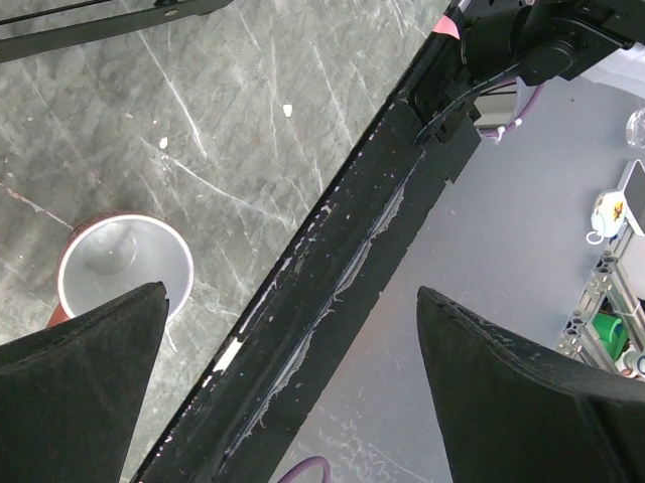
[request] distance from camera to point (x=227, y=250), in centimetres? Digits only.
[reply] 35.0
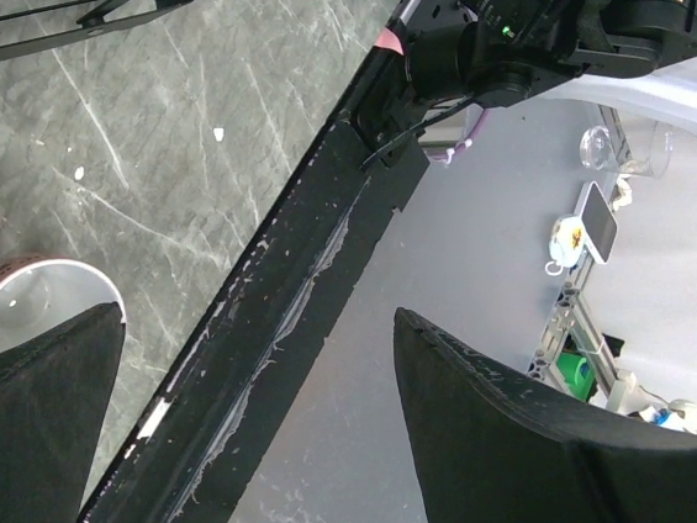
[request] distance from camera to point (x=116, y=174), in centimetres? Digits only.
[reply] 32.7
